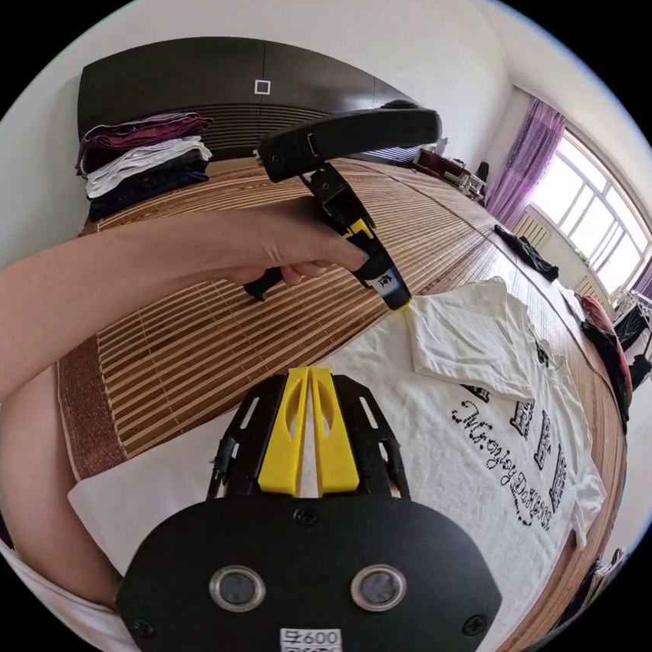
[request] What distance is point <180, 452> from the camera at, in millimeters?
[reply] 151
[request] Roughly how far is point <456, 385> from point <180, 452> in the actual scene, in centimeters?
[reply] 34.5
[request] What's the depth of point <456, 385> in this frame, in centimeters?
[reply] 26.7
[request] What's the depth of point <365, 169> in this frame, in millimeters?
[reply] 897
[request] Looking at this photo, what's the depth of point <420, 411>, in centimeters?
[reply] 23.3
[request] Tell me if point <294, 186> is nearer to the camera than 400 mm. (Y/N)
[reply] N
